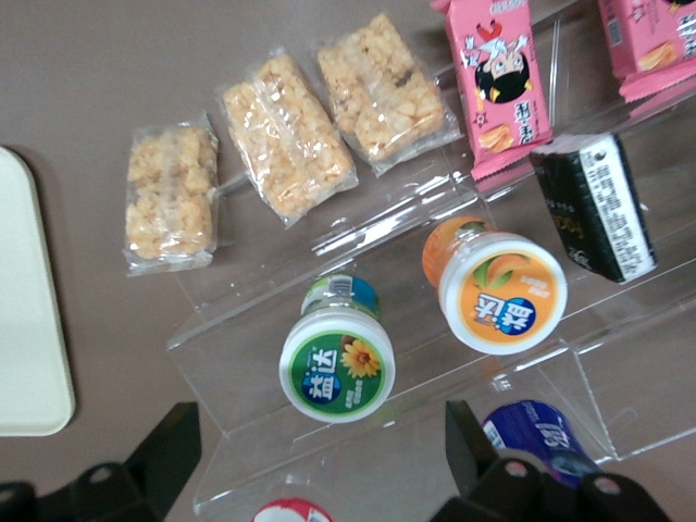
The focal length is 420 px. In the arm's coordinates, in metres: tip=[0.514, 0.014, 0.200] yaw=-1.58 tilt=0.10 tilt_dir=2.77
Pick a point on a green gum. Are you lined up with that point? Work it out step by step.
Green gum: at (337, 364)
Going straight down, the gripper lands at: (335, 358)
Offset right in the picture ≈ 0.001 m
Offset up in the picture ≈ -0.004 m
Picture right, in the arm's axes = (cos(yaw), sin(yaw)) = (cos(-1.58), sin(-1.58)) = (-0.009, -1.000)
Picture up, in the arm's axes = (-sin(yaw), cos(yaw)) = (1.000, -0.009)
Move = offset right × picture right + offset up × picture up = 0.001 × (-0.009, -1.000) + (-0.004) × (1.000, -0.009) = (-0.004, -0.001) m
Goal = tip + move = (0.514, 0.014) + (-0.004, -0.001) = (0.510, 0.013) m
Length of the move = √((-0.004)² + (-0.001)²) = 0.004 m
Lined up (within 0.02 m)? 0.004 < 0.02, so yes
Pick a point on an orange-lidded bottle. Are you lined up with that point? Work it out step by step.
Orange-lidded bottle: at (502, 297)
Going straight down, the gripper lands at: (335, 358)
Offset right in the picture ≈ 0.075 m
Offset up in the picture ≈ 0.028 m
Picture right, in the arm's axes = (cos(yaw), sin(yaw)) = (cos(-1.58), sin(-1.58)) = (-0.009, -1.000)
Picture up, in the arm's axes = (-sin(yaw), cos(yaw)) = (1.000, -0.009)
Move = offset right × picture right + offset up × picture up = 0.075 × (-0.009, -1.000) + 0.028 × (1.000, -0.009) = (0.027, -0.075) m
Goal = tip + move = (0.514, 0.014) + (0.027, -0.075) = (0.541, -0.061) m
Length of the move = √(0.027² + (-0.075)²) = 0.080 m
Lined up (within 0.02 m)? 0.080 ≥ 0.02, so no
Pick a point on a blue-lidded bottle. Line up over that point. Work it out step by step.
Blue-lidded bottle: at (538, 434)
Going straight down, the gripper lands at: (335, 358)
Offset right in the picture ≈ 0.093 m
Offset up in the picture ≈ -0.037 m
Picture right, in the arm's axes = (cos(yaw), sin(yaw)) = (cos(-1.58), sin(-1.58)) = (-0.009, -1.000)
Picture up, in the arm's axes = (-sin(yaw), cos(yaw)) = (1.000, -0.009)
Move = offset right × picture right + offset up × picture up = 0.093 × (-0.009, -1.000) + (-0.037) × (1.000, -0.009) = (-0.038, -0.093) m
Goal = tip + move = (0.514, 0.014) + (-0.038, -0.093) = (0.476, -0.079) m
Length of the move = √((-0.038)² + (-0.093)²) = 0.100 m
Lined up before the move (within 0.02 m)? 0.100 ≥ 0.02, so no
